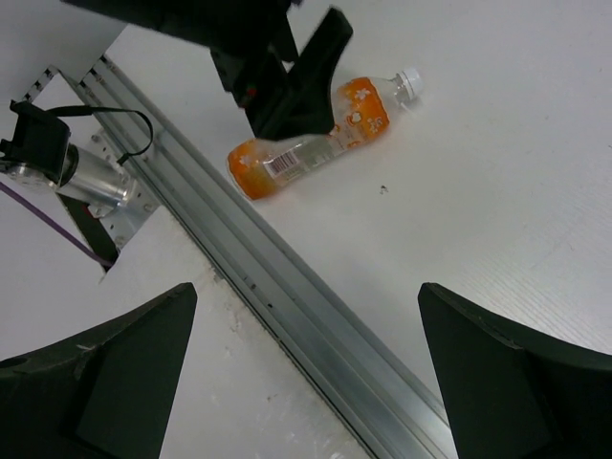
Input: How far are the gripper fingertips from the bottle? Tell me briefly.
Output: Approximately 26.9 centimeters.
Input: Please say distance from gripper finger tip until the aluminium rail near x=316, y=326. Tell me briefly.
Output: 25.6 centimeters from the fingertips.
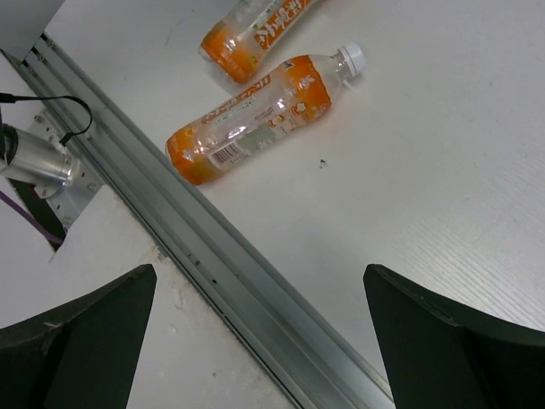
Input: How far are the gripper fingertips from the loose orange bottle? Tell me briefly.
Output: Approximately 24.3 centimeters.
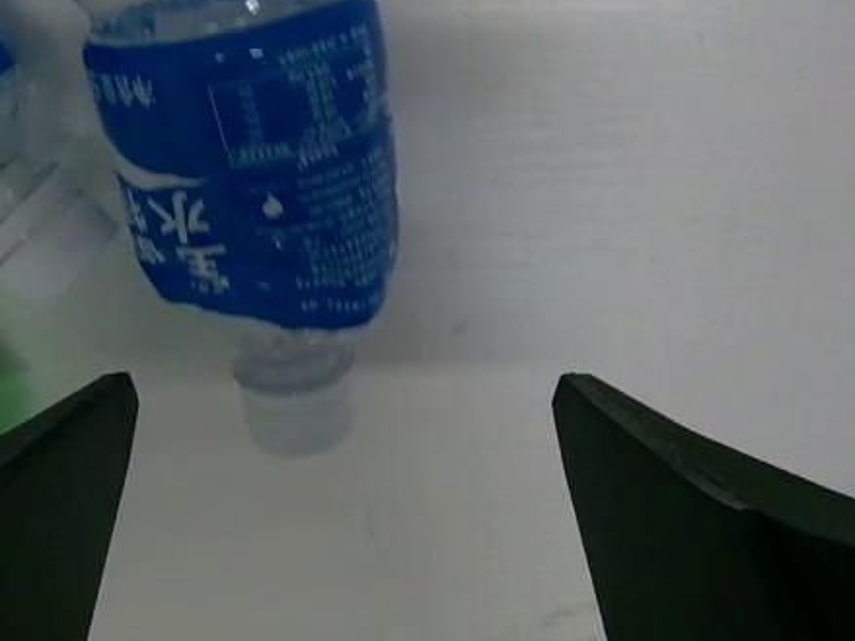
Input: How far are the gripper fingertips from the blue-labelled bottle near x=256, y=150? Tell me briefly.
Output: Approximately 5.0 centimeters.
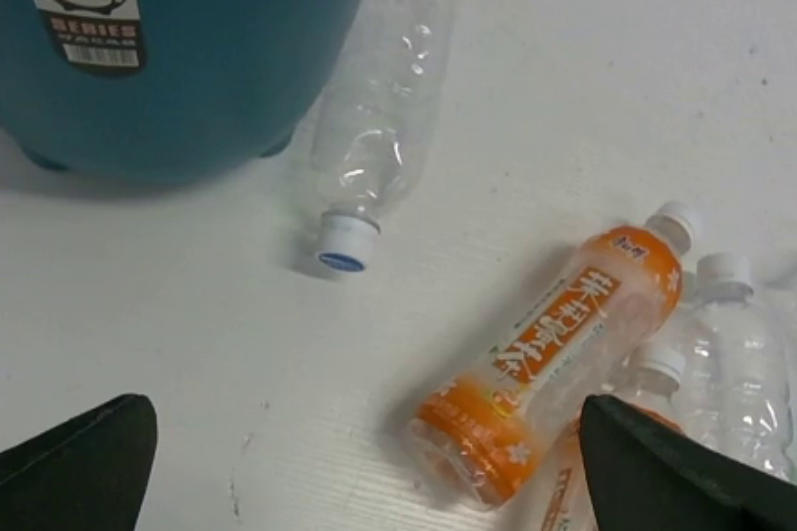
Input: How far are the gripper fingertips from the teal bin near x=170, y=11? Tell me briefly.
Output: Approximately 15.4 centimeters.
